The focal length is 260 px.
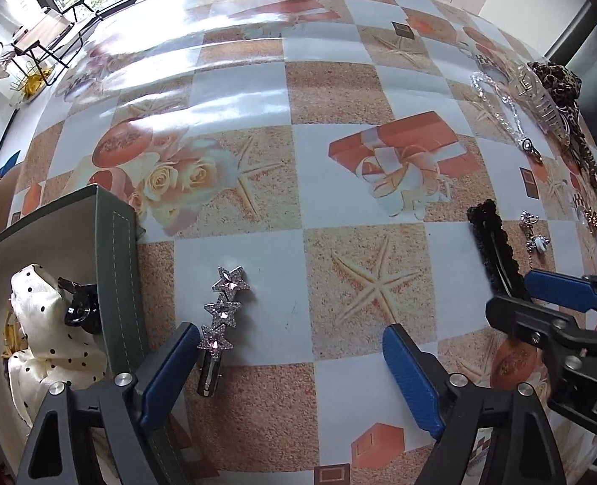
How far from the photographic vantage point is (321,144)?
139mm

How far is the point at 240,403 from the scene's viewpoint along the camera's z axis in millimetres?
106

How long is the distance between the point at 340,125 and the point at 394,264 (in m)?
0.09

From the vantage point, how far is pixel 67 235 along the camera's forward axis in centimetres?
11.0

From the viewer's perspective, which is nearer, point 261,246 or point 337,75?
point 261,246

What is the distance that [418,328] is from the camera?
0.383 ft

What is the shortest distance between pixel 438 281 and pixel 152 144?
0.608 ft

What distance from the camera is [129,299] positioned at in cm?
10.3

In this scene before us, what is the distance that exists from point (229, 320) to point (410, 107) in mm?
171

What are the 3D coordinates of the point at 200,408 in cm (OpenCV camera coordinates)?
(-4.9, 8.2, 10.4)

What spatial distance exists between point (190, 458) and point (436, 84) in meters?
0.30

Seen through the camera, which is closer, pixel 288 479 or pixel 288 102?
pixel 288 479

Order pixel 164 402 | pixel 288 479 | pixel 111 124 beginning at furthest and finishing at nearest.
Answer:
pixel 111 124
pixel 288 479
pixel 164 402

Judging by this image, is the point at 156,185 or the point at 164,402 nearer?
the point at 164,402

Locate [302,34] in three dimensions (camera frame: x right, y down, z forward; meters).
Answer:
(0.005, -0.171, 0.164)

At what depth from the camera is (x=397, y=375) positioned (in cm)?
9.1

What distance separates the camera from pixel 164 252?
12.2 cm

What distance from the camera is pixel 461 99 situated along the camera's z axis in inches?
6.17

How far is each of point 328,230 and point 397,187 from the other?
48mm

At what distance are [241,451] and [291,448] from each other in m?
0.03

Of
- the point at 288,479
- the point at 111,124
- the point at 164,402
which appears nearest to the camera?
the point at 164,402

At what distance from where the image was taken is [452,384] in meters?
0.06

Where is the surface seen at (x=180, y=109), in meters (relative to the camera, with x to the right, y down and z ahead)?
(-0.076, -0.089, 0.143)
